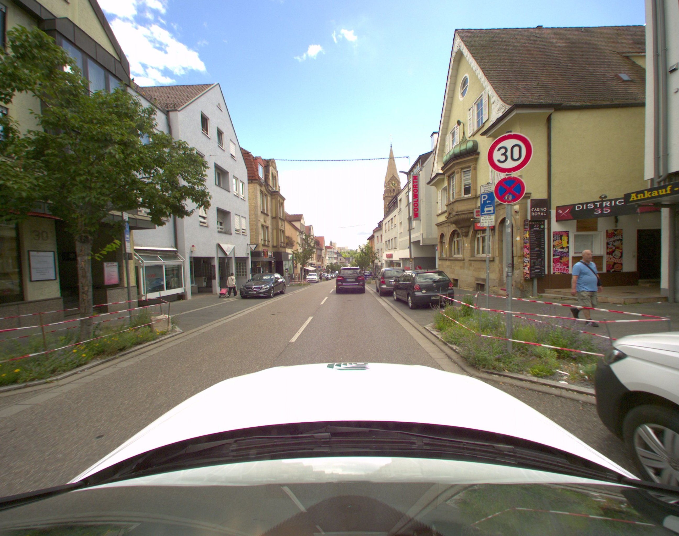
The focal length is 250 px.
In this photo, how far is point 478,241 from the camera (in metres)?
14.1

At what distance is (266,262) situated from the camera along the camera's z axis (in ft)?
89.4

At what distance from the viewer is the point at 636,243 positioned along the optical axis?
1012cm

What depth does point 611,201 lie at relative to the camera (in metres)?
8.80

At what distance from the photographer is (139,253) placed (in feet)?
37.4

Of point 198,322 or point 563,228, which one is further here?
point 563,228

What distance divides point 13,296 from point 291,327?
7.65 meters

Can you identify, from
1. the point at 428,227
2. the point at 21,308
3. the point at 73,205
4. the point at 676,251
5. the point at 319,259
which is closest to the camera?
the point at 73,205

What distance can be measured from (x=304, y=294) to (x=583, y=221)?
14433mm

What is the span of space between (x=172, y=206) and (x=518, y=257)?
12.2 m

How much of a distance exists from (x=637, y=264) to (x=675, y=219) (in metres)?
3.40

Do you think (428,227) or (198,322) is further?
(428,227)

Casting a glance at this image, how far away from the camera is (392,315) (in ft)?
27.6

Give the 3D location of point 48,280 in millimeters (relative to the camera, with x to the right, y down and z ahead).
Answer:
(-8922, 408, 7670)

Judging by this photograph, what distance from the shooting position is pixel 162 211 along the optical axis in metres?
5.94

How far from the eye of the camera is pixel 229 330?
273 inches

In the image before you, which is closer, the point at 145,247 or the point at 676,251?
the point at 676,251

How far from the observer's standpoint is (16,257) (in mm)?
7285

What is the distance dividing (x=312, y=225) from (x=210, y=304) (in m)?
55.4

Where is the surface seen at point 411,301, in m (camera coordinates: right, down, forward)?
(2.50, 1.30, 9.46)

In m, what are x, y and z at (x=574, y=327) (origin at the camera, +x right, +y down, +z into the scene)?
(3.66, 0.95, 4.04)

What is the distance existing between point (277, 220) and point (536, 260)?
26064mm

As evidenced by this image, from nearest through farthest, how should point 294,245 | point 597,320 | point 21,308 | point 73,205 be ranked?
point 597,320 < point 73,205 < point 21,308 < point 294,245
